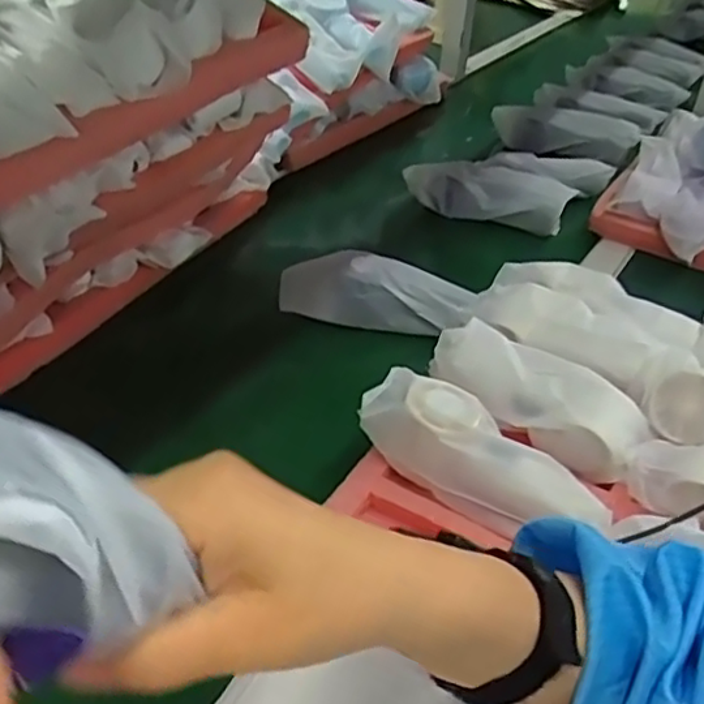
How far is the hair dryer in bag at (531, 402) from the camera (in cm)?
55.6
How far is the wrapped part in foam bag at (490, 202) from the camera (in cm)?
89.5
